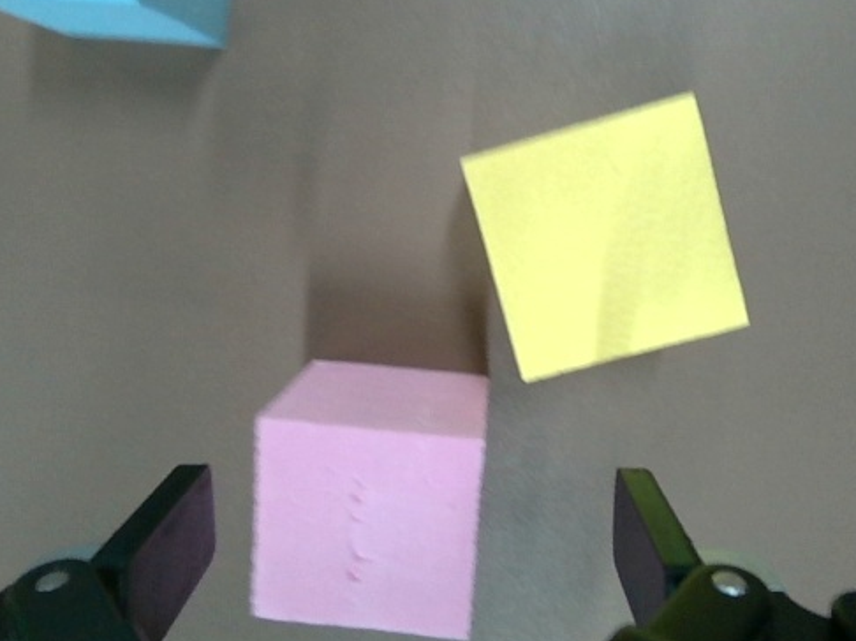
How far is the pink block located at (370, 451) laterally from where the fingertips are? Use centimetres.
1.3 centimeters to the left
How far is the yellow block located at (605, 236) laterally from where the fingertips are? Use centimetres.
4.8 centimeters to the right
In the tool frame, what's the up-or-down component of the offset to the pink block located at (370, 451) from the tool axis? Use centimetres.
0.4 centimeters up
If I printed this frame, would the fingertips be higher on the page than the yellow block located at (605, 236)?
no
